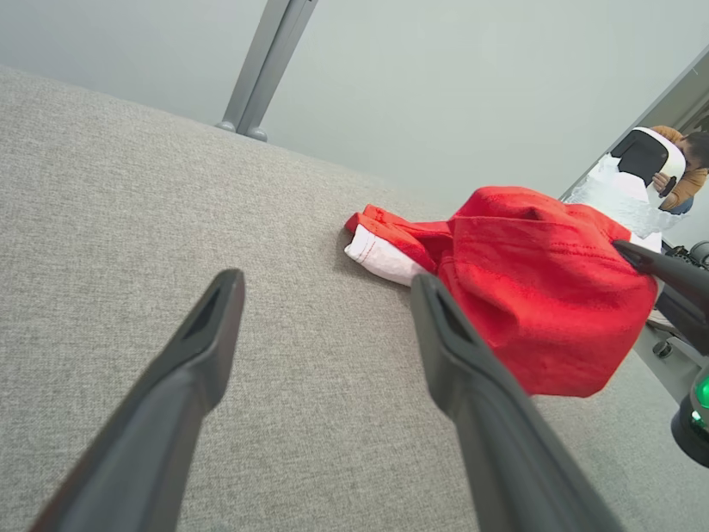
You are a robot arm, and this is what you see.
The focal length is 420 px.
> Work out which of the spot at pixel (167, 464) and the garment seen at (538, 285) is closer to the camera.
The spot at pixel (167, 464)
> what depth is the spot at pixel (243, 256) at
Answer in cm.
26.0 cm
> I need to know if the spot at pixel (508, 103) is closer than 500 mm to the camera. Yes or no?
No
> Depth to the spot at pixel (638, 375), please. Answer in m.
0.492 m
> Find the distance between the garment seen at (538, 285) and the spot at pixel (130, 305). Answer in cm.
22.3 cm
